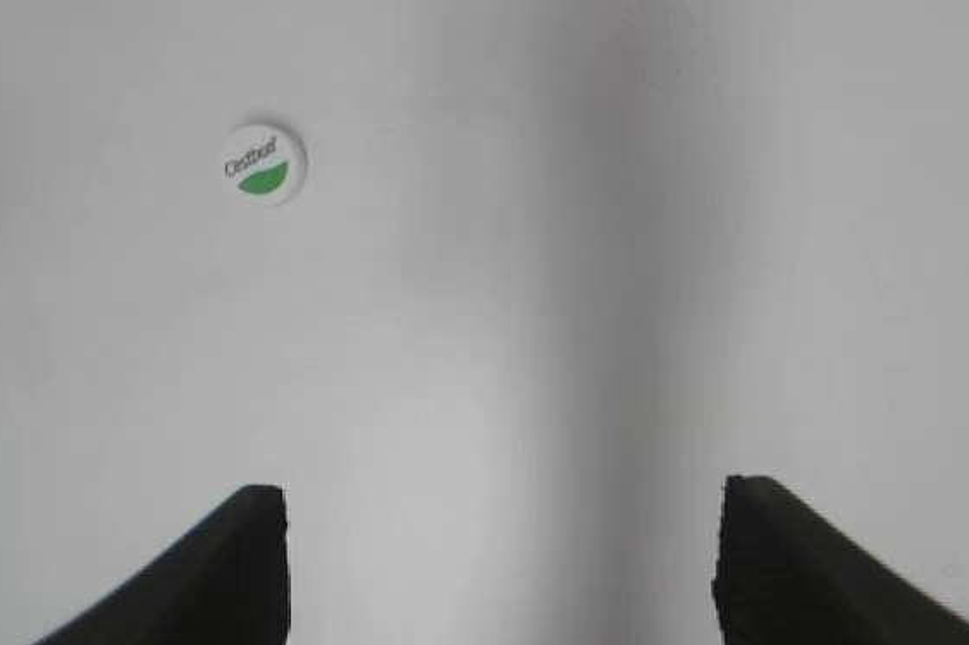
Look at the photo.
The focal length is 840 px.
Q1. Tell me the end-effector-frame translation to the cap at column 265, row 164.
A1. It needs 8.8 cm left, 1.0 cm up and 23.1 cm forward.

